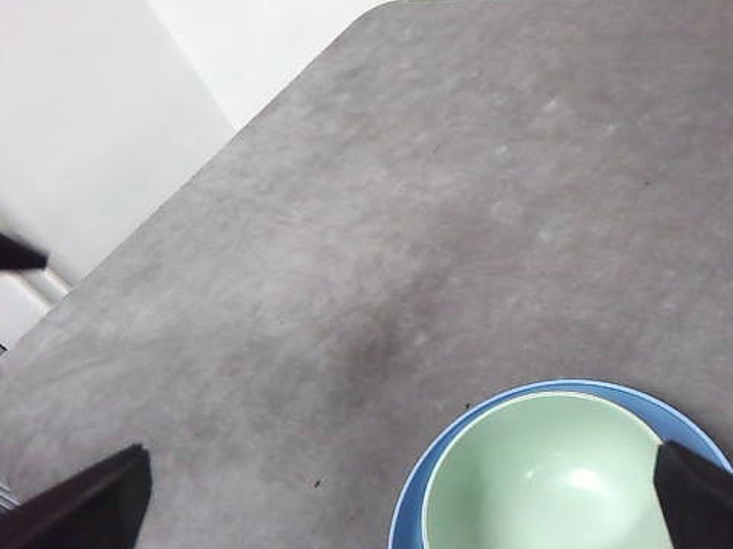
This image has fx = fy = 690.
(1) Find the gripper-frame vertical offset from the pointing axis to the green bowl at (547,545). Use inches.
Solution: down 8.0 in
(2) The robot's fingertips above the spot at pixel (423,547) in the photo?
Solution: yes
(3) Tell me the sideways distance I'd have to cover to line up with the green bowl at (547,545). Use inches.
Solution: right 3.3 in
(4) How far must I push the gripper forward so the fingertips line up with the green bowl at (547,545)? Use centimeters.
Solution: 21.4 cm
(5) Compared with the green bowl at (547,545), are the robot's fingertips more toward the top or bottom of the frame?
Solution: top
